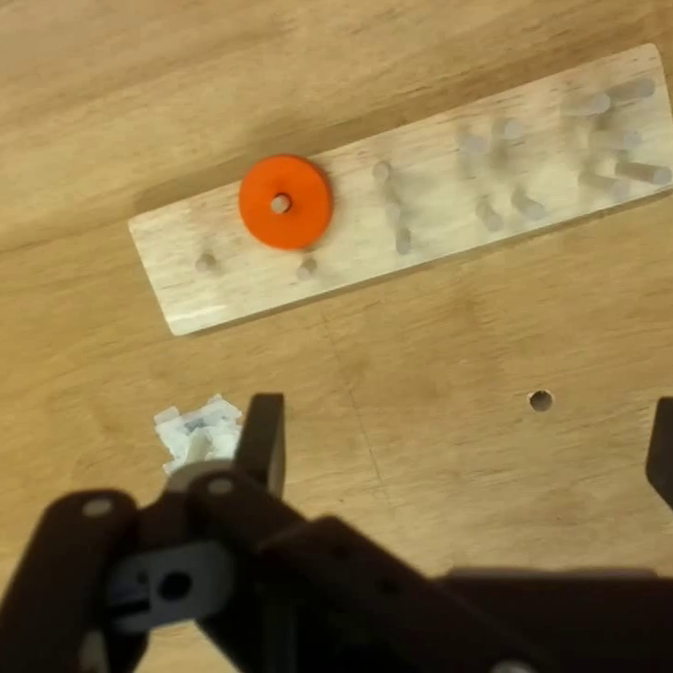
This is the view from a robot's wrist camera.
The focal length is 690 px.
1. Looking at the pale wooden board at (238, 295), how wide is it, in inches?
Probably around 2.1 in.
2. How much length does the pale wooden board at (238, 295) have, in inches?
8.3 in or so.
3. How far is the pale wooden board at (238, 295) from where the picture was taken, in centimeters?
28.3 cm from the camera.
